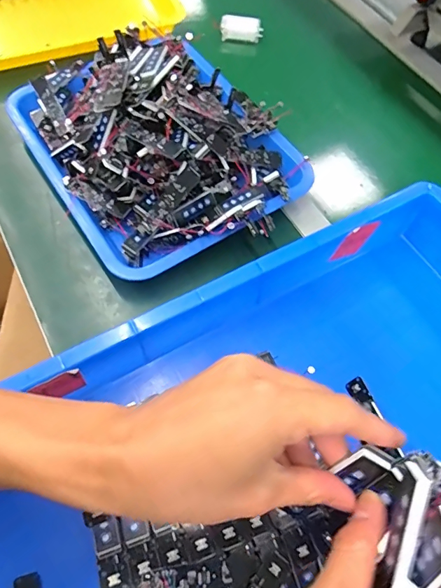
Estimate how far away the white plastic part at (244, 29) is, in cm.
66.0
